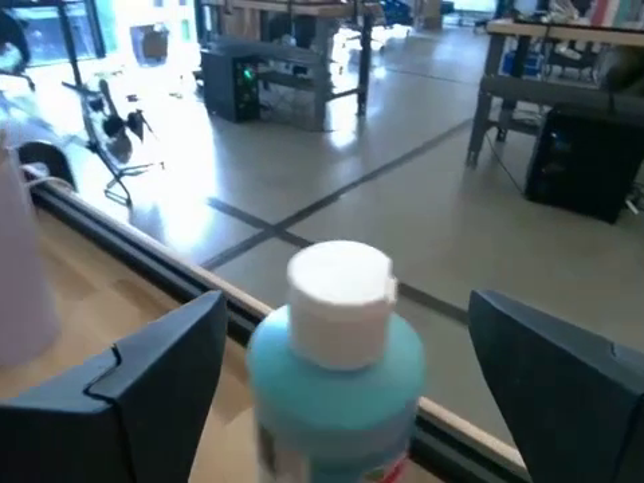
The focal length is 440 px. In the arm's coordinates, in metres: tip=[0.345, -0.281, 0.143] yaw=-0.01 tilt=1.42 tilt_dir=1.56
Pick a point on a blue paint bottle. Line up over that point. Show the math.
Blue paint bottle: at (336, 369)
Spot straight below the gripper: (358, 310)
Error right in the picture ≈ -0.006 m
Error up in the picture ≈ -0.008 m
Picture right, in the arm's axes = (cos(yaw), sin(yaw)) = (cos(-0.01), sin(-0.01)) = (1.000, -0.010)
Picture up, in the arm's axes = (-sin(yaw), cos(yaw)) = (0.010, 1.000)
Move = error right · picture right + error up · picture up = -0.006 · (1.000, -0.010) + (-0.008) · (0.010, 1.000) = (-0.006, -0.008) m
Target = tip + move = (0.345, -0.281) + (-0.006, -0.008) = (0.339, -0.289) m
Distance to move = √((-0.006)² + (-0.008)²) = 0.010 m
Lined up to begin with (within 0.02 m)? 0.010 < 0.02, so yes
